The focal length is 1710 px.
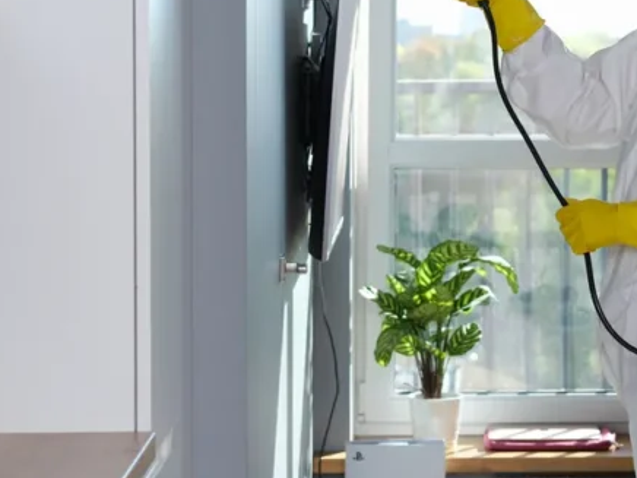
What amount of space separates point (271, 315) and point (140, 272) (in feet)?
2.86

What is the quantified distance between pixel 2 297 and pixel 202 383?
45 cm

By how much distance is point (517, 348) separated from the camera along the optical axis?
4.85m

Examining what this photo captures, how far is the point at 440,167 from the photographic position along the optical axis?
4825 mm

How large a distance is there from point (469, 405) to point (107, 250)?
115 inches

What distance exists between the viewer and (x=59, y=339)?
206 cm

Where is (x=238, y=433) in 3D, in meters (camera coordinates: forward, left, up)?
(2.43, 0.11, -0.27)

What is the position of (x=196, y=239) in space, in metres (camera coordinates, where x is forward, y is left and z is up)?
(2.39, 0.17, 0.00)

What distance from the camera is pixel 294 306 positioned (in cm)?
358

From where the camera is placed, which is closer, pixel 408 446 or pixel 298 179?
pixel 298 179

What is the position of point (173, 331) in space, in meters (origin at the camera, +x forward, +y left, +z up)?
(2.23, 0.18, -0.12)

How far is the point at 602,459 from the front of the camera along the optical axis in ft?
14.9

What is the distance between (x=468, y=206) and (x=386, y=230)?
0.79 ft

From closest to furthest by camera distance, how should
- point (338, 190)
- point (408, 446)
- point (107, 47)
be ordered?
1. point (107, 47)
2. point (338, 190)
3. point (408, 446)

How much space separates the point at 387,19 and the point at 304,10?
1.19m

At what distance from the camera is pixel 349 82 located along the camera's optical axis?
3.53 metres

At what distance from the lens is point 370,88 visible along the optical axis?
4.82m

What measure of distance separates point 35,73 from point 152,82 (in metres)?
0.13

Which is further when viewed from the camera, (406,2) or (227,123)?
(406,2)

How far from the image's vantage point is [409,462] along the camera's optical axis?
4440mm

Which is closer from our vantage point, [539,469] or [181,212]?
[181,212]

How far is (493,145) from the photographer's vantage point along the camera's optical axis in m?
4.79

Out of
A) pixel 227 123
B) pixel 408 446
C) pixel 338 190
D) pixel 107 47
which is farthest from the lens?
pixel 408 446
